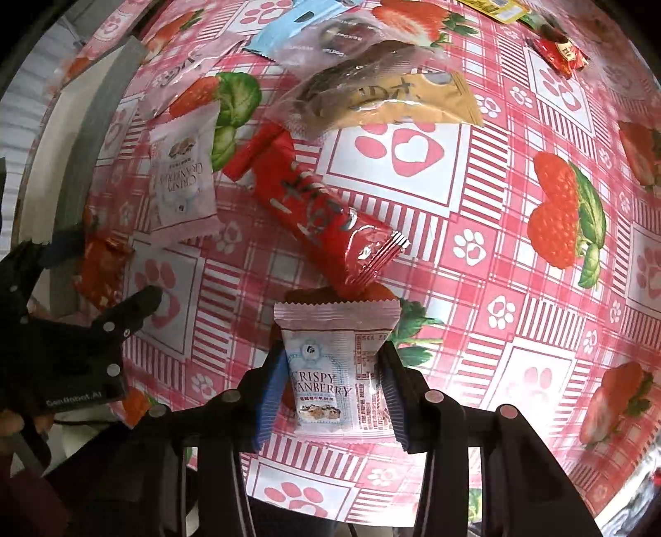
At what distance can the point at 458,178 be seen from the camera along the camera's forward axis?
0.16 meters

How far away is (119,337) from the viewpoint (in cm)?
12.4

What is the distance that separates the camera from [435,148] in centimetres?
16.1

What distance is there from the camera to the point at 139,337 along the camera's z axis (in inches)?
8.00

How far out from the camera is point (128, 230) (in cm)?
19.5

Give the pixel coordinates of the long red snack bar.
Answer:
[317, 211]

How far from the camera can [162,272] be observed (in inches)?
7.60

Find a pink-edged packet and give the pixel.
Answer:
(336, 371)
